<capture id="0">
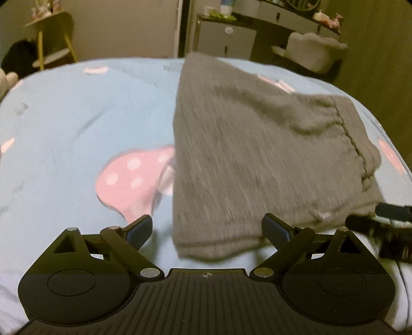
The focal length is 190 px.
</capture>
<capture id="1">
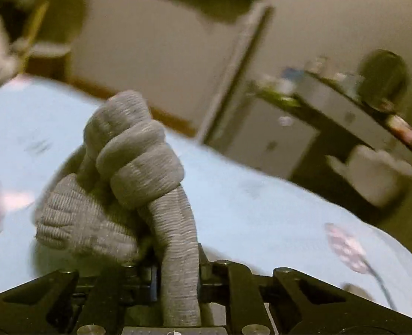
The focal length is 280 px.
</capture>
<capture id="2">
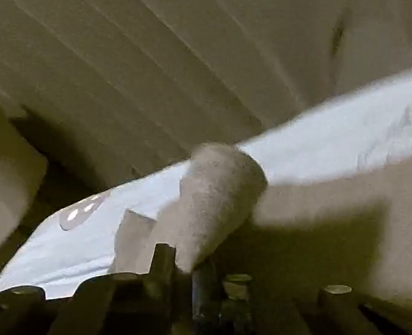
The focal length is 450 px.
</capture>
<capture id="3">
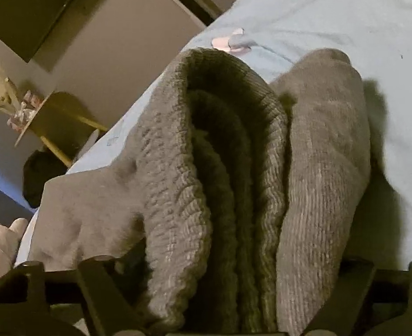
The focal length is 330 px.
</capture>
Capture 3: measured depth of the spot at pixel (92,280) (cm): 8
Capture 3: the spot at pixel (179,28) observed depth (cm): 178
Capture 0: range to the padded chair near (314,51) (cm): 99
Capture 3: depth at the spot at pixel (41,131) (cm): 203
